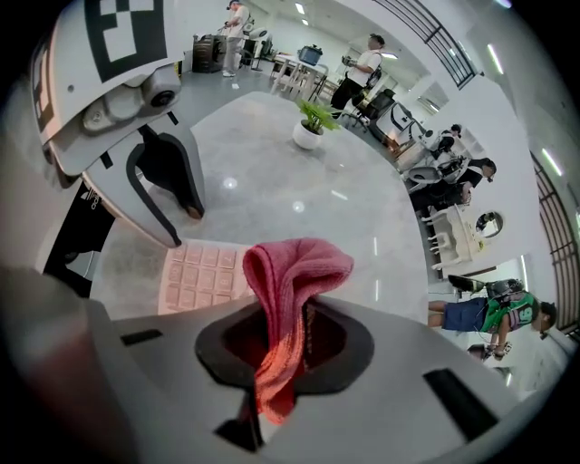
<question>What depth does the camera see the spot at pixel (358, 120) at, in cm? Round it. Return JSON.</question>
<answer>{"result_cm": 246}</answer>
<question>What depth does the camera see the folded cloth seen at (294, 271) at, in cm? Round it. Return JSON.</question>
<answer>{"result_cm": 9}</answer>
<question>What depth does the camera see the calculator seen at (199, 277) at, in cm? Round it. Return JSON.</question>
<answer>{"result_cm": 11}</answer>
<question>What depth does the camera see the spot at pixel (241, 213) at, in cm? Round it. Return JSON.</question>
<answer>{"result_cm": 17}</answer>
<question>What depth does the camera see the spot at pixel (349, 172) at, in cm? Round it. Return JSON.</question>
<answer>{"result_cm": 29}</answer>
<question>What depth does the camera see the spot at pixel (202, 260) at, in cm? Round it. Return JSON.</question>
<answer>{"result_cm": 12}</answer>
